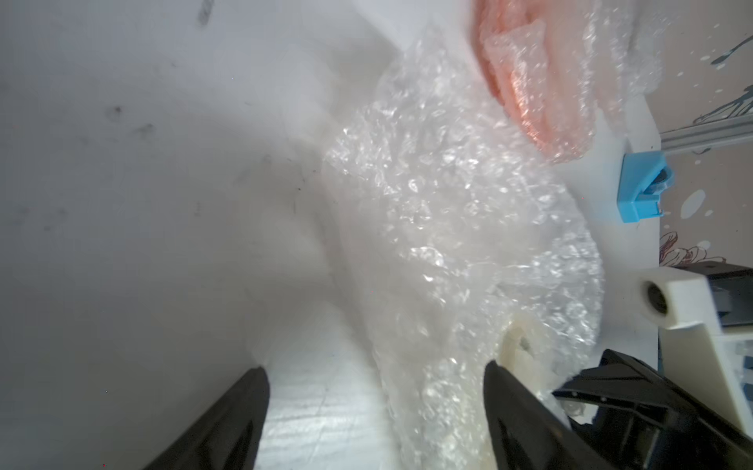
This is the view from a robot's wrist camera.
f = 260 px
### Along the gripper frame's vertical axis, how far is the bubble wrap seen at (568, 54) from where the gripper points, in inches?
The TCP, moving up or down in gripper coordinates to center on the bubble wrap seen at (568, 54), needs to go 4 in up.

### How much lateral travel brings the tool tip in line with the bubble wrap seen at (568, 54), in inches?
For the bubble wrap seen at (568, 54): 5 in right.

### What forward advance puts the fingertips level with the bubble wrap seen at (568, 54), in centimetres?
Close to 13 cm.

